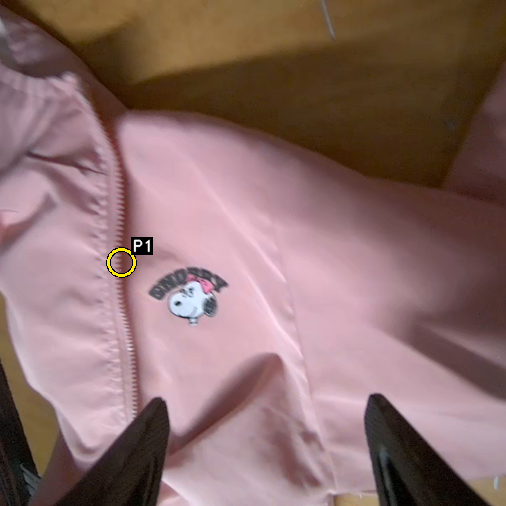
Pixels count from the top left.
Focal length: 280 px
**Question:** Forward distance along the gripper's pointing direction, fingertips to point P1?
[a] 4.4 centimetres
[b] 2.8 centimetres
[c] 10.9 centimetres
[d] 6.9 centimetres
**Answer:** [c] 10.9 centimetres

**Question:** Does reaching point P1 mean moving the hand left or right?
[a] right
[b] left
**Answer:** [b] left

